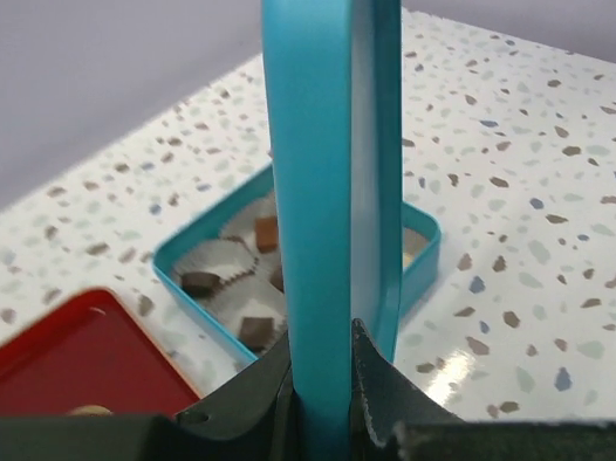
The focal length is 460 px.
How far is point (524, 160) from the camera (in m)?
0.500
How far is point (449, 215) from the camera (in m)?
0.458
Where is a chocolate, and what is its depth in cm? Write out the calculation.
Position in the image: (257, 330)
Opposite edges: (239, 334), (273, 334)
Apparent size = 273 - 239 = 34 px
Real size ≈ 2.7 cm
Depth = focal length * real size / apparent size = 460 * 2.7 / 34 = 36.5 cm
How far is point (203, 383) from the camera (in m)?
0.366
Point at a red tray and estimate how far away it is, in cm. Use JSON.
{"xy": [84, 356], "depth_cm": 38.7}
